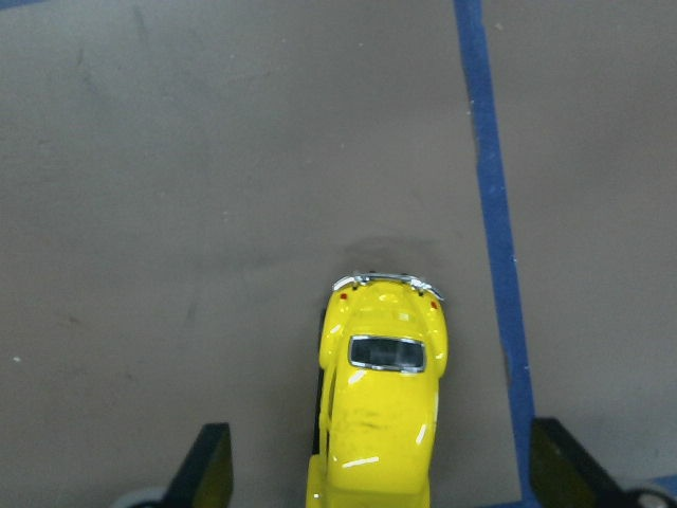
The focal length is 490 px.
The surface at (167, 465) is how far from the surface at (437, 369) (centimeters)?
12.1

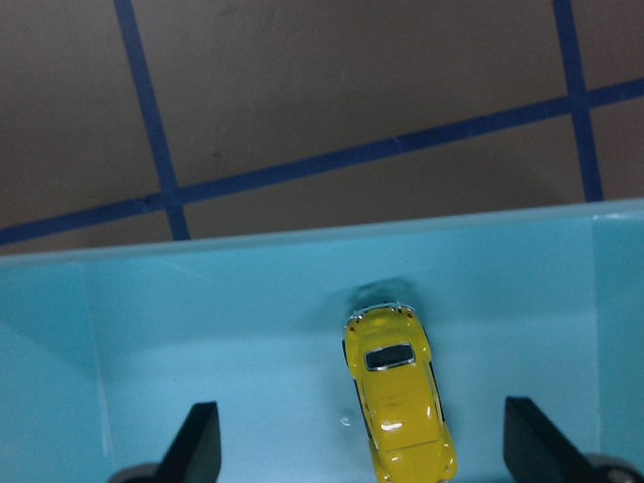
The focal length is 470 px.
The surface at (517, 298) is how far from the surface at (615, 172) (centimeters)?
9.0

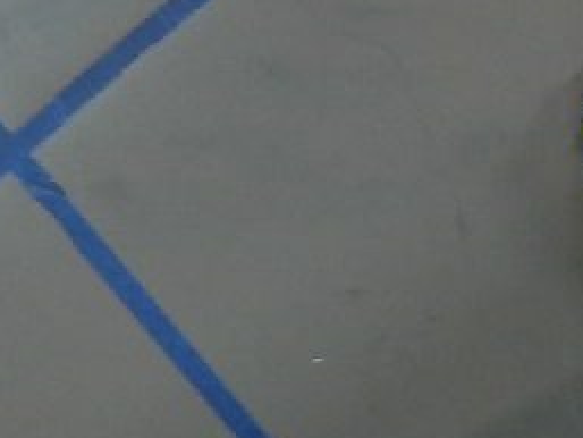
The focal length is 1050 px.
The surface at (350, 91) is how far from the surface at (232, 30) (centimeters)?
4.9

